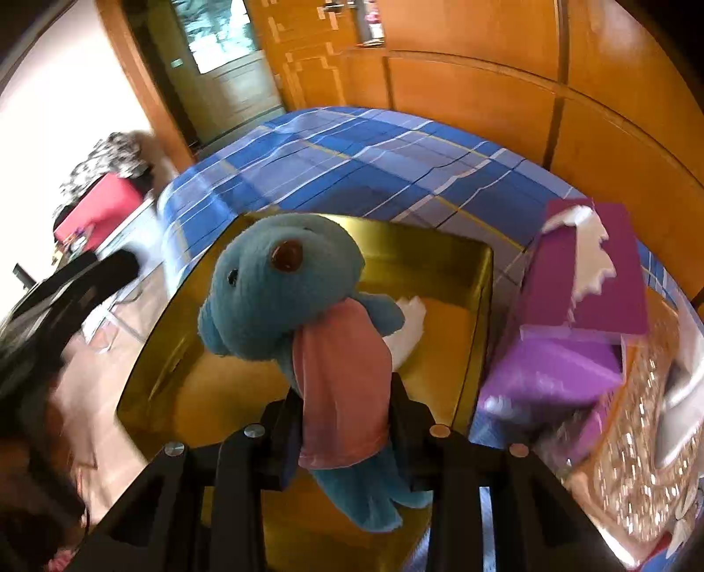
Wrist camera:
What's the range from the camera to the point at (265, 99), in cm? 258.8 cm
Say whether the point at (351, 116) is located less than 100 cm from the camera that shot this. yes
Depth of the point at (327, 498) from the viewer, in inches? 6.6 in
